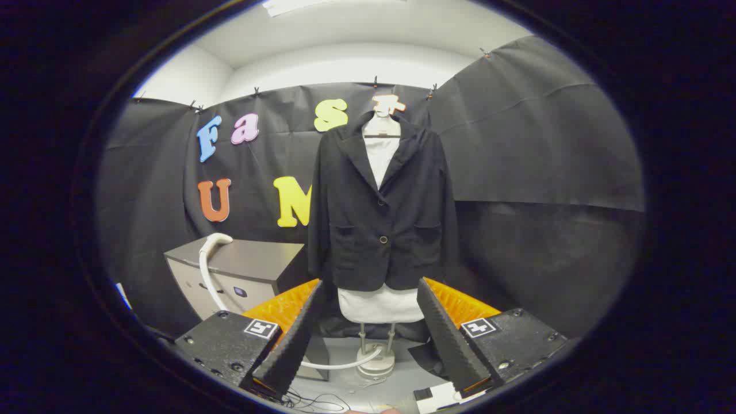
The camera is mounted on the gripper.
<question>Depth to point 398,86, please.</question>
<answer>The depth is 916 mm.</answer>
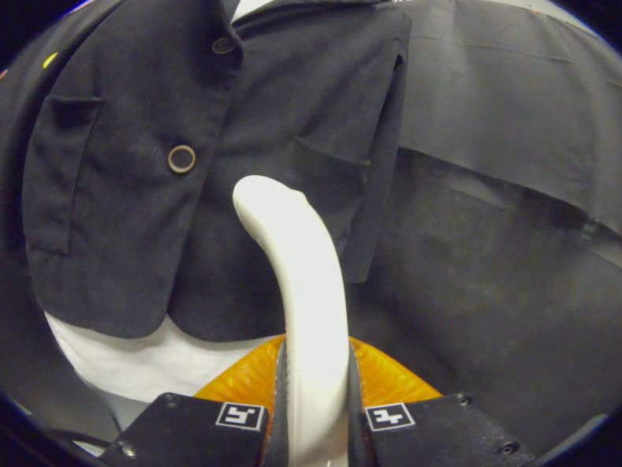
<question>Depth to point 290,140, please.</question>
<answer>The depth is 207 mm.</answer>
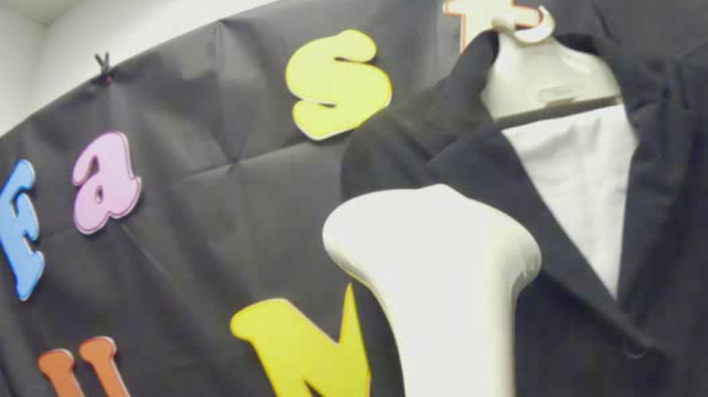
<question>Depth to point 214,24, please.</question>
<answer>The depth is 884 mm.</answer>
